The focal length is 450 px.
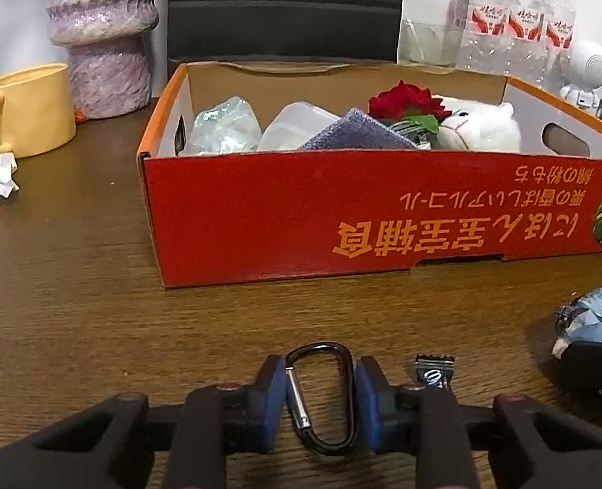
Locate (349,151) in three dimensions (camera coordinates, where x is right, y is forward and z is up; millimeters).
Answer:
(21, 191, 40)

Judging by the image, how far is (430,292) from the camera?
226 mm

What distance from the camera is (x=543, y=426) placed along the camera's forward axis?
0.262 feet

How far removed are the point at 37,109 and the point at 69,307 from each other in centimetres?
26.4

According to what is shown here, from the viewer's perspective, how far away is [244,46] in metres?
0.460

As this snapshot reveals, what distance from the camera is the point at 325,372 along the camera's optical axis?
0.181 meters

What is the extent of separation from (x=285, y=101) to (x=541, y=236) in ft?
0.845

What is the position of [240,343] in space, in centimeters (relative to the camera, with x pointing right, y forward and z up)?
(-2.7, 19.4, -4.3)

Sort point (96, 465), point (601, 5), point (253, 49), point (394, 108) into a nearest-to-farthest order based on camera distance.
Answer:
1. point (96, 465)
2. point (394, 108)
3. point (253, 49)
4. point (601, 5)

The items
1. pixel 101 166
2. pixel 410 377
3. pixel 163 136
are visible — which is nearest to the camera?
pixel 410 377

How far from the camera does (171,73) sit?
18.02 inches

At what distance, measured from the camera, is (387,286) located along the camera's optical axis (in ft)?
0.751

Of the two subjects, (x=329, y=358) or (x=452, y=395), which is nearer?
(x=452, y=395)

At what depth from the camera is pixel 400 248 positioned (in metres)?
0.229

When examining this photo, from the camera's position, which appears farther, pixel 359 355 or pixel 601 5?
pixel 601 5

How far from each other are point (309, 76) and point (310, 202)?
0.232m

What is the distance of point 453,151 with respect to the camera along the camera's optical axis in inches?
7.88

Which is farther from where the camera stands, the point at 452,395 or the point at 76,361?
the point at 76,361

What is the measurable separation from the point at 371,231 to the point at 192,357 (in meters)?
0.104

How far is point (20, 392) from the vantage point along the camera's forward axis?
0.527 ft

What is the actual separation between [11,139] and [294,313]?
1.143 feet

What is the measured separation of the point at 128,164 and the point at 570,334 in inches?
13.54

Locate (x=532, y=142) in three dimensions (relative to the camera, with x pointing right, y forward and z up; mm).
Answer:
(223, 391, 100)
